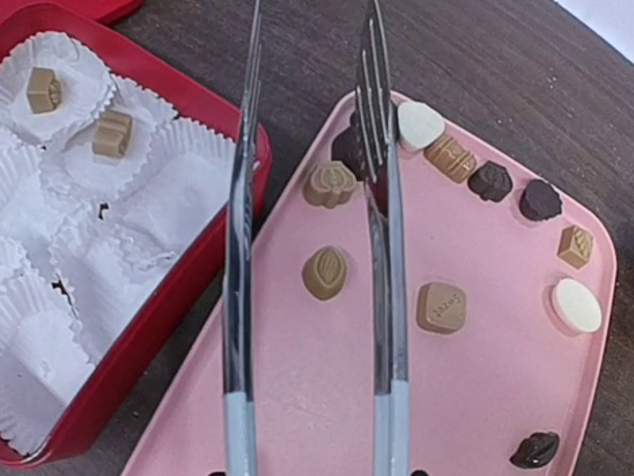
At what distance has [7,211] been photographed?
0.678 ft

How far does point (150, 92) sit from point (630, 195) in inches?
14.58

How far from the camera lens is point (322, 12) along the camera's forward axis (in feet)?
1.059

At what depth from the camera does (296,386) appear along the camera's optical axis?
0.709 ft

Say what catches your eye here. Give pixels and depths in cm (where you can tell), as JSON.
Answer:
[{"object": "pink tray", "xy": [481, 400], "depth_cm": 23.2}, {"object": "red box", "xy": [177, 313]}]

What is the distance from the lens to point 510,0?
1.292 ft

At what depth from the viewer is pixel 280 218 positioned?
0.807 feet

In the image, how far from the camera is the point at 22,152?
0.683 feet

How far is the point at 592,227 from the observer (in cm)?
28.6

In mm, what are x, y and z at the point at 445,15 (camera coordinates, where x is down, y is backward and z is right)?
(-192, -354, 111)

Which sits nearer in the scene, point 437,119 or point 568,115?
point 437,119

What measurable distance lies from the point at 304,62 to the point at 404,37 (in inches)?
3.60

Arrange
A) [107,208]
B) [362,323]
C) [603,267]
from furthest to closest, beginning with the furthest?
1. [603,267]
2. [362,323]
3. [107,208]

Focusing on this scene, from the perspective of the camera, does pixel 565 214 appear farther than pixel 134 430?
Yes

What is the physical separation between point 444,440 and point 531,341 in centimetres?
8.3

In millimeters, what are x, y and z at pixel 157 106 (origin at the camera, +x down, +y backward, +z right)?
(-72, -234, -87)

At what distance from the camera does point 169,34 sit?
0.287 metres

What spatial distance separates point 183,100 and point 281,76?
8.8 centimetres
